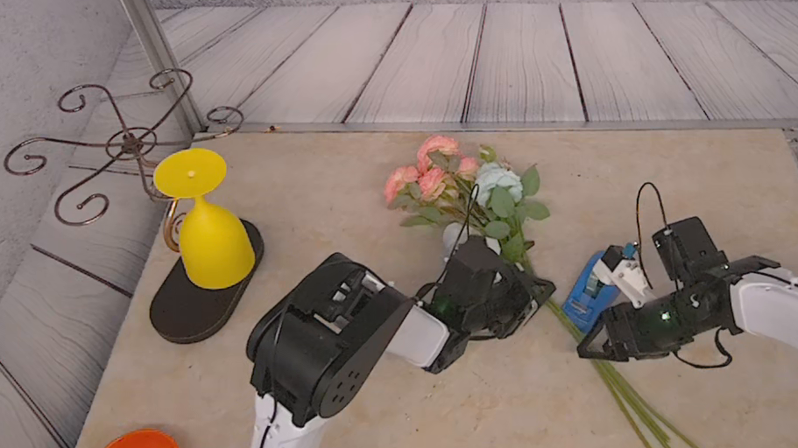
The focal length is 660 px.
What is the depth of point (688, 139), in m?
1.226
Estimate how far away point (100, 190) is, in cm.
71.9
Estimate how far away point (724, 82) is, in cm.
121.2
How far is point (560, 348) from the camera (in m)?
0.941
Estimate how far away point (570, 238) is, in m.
1.074
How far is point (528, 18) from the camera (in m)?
1.107
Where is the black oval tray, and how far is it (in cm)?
(164, 297), 99.2 cm
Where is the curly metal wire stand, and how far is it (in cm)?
(137, 143), 78.3 cm
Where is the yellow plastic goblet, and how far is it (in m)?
(216, 251), 0.781 m
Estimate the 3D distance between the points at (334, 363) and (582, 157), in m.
0.740
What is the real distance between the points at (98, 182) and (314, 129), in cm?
54.6
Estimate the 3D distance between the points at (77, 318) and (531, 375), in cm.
63.1
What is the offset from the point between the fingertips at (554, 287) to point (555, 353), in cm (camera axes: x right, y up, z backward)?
-0.3, -8.5, 4.8
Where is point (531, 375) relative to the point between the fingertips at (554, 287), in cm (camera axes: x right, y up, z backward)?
-3.9, -11.5, 5.7
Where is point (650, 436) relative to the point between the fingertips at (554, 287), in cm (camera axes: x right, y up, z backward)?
11.2, -17.5, 11.9
